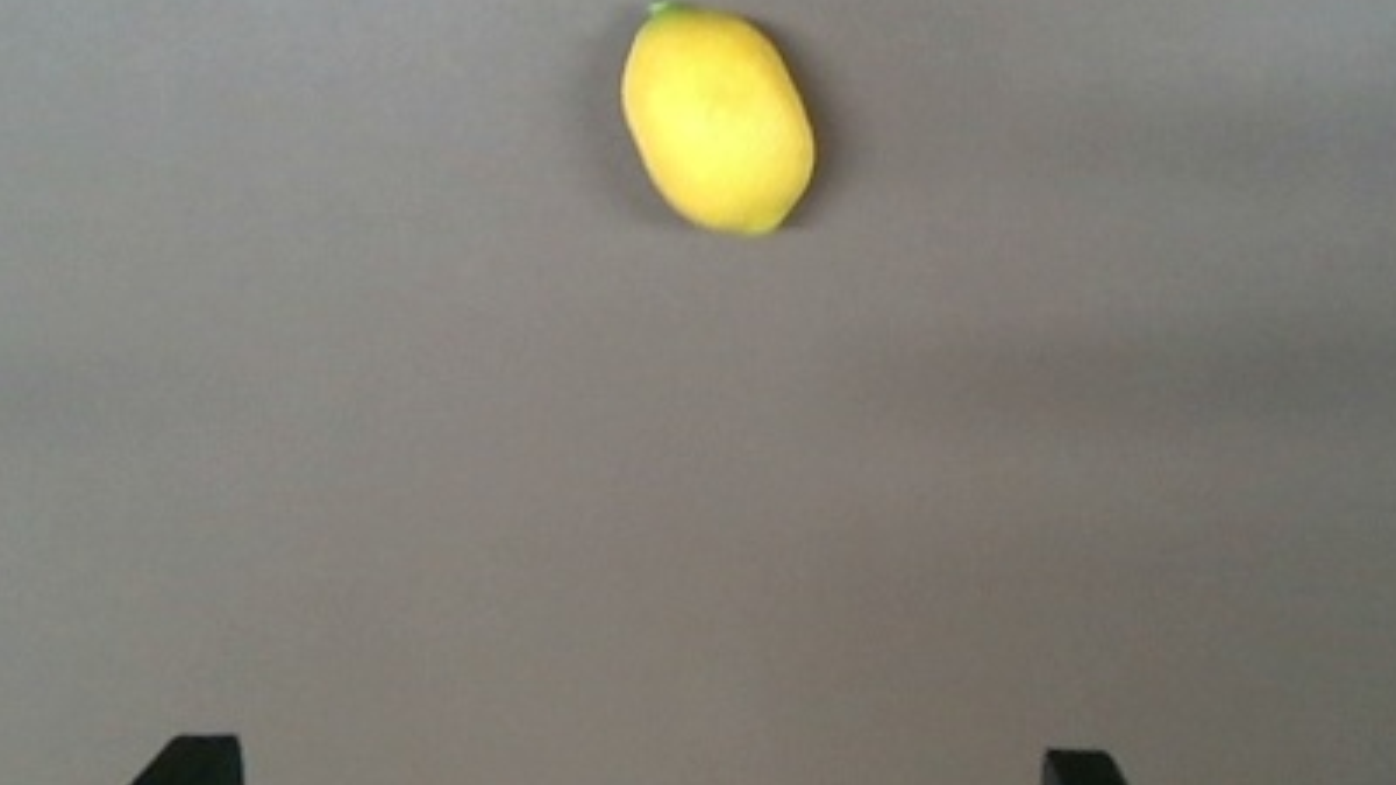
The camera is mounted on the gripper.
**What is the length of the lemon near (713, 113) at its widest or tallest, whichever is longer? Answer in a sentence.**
Along its longest axis, the lemon near (713, 113) measures 9.5 centimeters.

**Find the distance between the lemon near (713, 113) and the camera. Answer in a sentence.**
The distance between the lens and the lemon near (713, 113) is 47.5 centimeters.

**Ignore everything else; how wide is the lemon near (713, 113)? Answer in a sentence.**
The breadth of the lemon near (713, 113) is about 6.0 centimeters.

